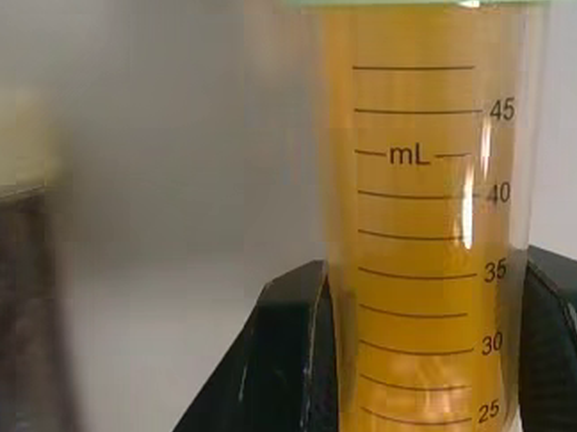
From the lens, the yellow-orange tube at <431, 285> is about 8.1 centimeters away.
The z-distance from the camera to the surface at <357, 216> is 8.3 centimeters.
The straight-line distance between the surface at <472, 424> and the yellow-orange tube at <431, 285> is 2.1 centimeters.
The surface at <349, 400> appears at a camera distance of 9.2 centimeters.
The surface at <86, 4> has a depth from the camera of 11.9 centimeters.
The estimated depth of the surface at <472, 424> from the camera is 8.7 centimeters.
